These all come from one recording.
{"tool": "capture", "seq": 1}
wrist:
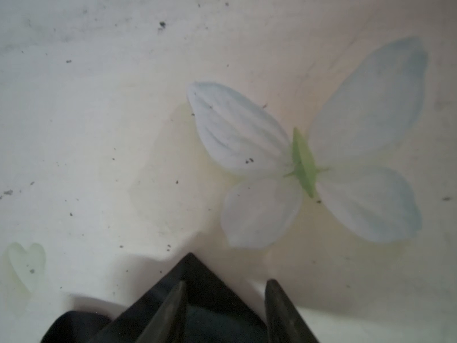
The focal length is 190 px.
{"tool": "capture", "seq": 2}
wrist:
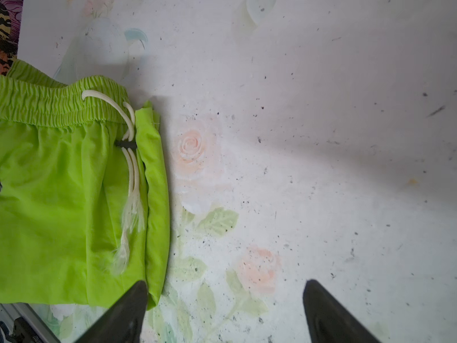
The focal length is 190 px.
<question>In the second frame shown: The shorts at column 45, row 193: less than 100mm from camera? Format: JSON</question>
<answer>{"estimate": false}</answer>
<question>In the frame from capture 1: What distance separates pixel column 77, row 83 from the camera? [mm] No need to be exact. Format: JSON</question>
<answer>{"estimate_mm": 118}</answer>
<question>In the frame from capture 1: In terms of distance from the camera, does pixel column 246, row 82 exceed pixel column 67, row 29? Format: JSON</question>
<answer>{"estimate": false}</answer>
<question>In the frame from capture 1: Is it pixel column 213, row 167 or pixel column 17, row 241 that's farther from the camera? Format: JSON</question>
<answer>{"estimate": "pixel column 17, row 241"}</answer>
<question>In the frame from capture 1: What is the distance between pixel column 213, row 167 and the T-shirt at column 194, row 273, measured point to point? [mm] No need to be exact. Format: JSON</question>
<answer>{"estimate_mm": 54}</answer>
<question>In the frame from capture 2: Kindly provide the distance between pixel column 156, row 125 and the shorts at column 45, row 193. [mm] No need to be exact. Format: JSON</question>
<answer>{"estimate_mm": 165}</answer>
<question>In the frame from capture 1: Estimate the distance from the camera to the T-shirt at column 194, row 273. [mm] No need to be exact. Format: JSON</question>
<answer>{"estimate_mm": 101}</answer>
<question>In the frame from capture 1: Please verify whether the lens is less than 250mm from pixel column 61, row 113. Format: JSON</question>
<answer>{"estimate": true}</answer>
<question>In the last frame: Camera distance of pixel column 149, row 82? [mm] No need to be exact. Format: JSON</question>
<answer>{"estimate_mm": 271}</answer>
